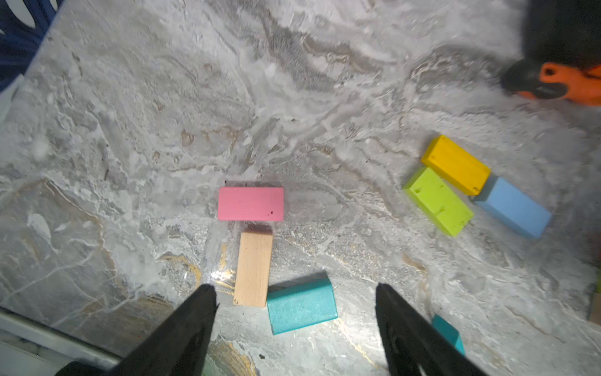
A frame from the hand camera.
Query: Compute the depth of the pink block at (251, 204) in camera coordinates. Roughly is fine.
Result: Approx. 20 cm
Query: Compute the depth of the teal block at (301, 307) in camera coordinates. Roughly is fine.
Result: Approx. 19 cm
Query: Compute the depth of the plain wood block at (254, 268) in camera coordinates. Roughly is fine.
Result: Approx. 19 cm
Query: How long is the pink block at (251, 204) in actual size? Roughly is fine.
Result: Approx. 6 cm
